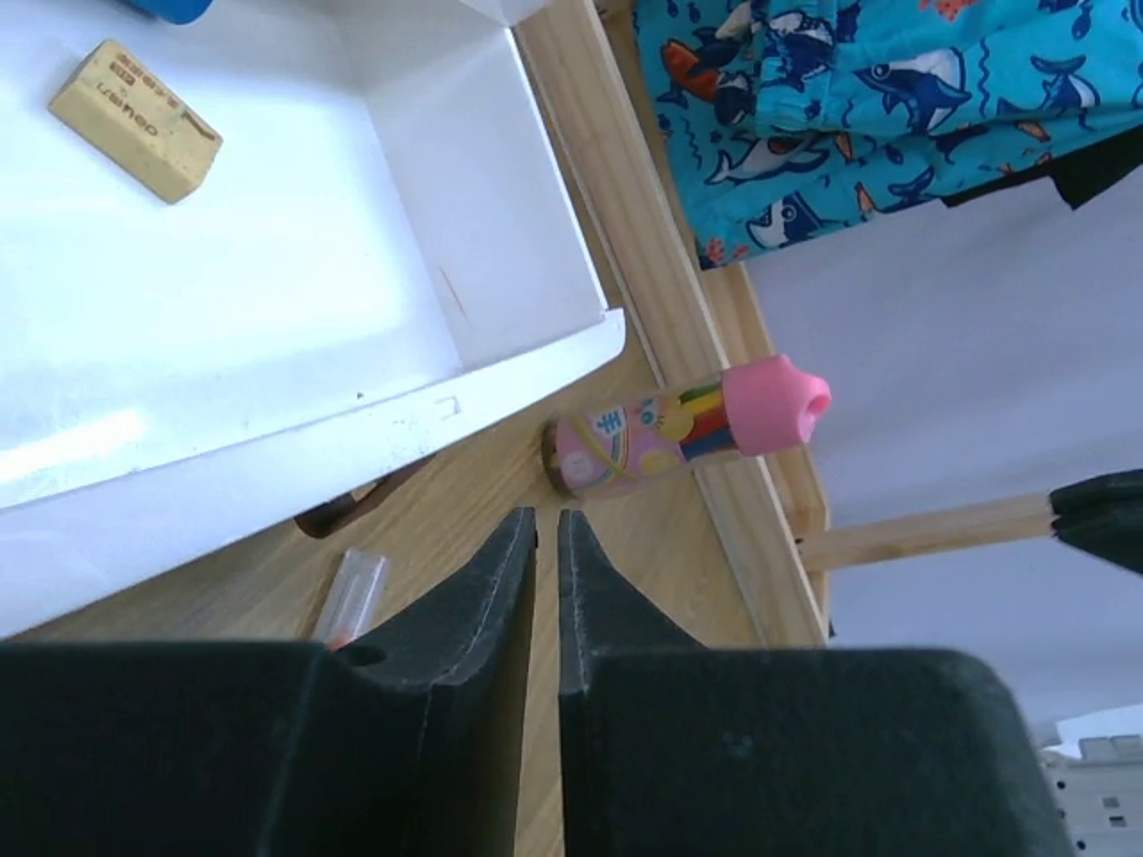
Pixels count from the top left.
[request] Before I do anything, I need to know how wide the tan eraser located at column 113, row 102 is. [inches] No need to be exact. Just the number.
[reply] 1
[request] How far away from the viewer does the tan eraser located at column 113, row 102 sit in inches? No need to be exact. Just the number.
[reply] 6
